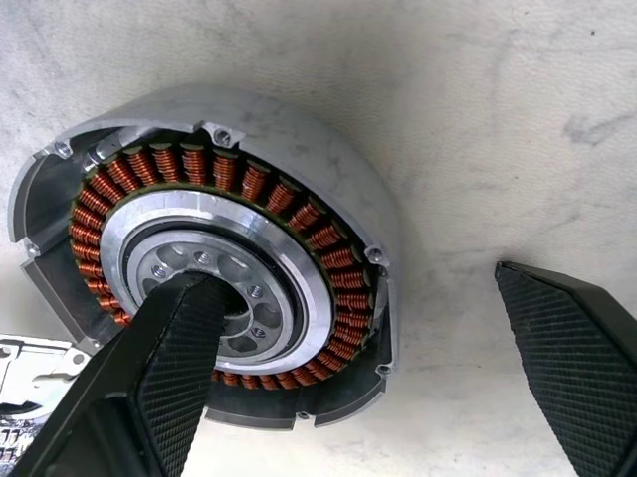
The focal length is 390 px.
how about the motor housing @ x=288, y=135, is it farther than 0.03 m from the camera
Yes.
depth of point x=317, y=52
Roughly 0.082 m.
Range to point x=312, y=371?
Roughly 0.106 m.
